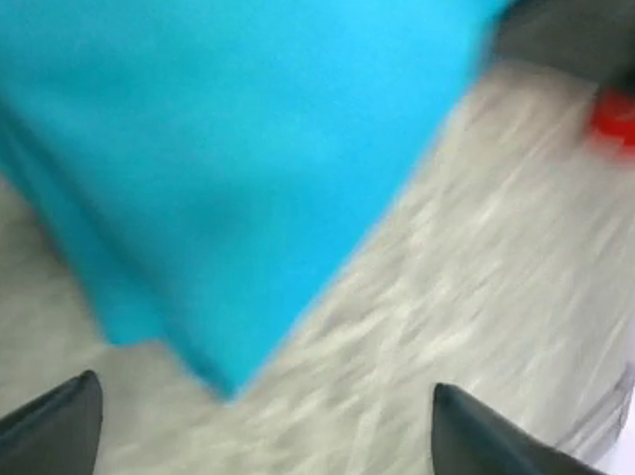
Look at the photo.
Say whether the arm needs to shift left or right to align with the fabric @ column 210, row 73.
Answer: Left
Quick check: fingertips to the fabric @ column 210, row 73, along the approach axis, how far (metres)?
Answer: Around 0.081 meters
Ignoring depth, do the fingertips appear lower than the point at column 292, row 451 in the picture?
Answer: No
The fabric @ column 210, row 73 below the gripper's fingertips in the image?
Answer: No
